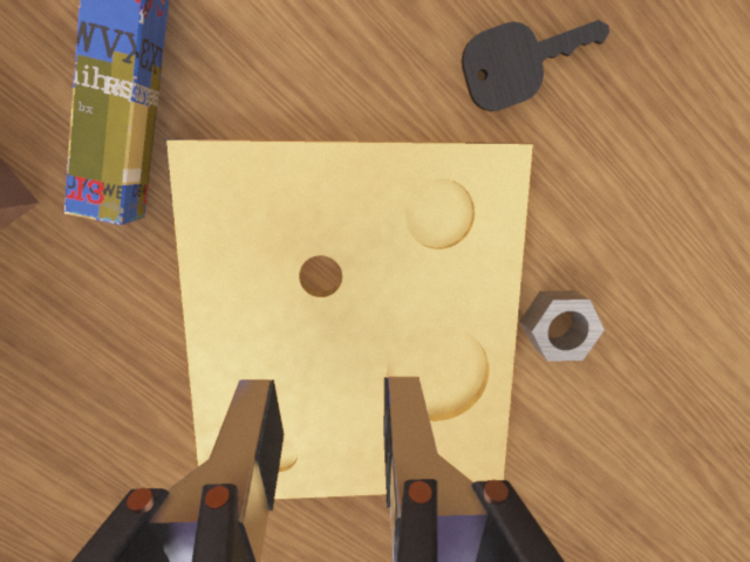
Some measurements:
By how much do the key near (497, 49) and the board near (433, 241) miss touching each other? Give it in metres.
0.011
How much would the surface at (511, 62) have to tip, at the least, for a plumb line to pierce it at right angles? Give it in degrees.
0
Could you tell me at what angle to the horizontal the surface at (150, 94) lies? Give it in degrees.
90
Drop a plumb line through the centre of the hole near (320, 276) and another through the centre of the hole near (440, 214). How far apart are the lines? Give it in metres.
0.051
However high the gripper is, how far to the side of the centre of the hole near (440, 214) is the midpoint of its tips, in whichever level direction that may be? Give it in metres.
0.060
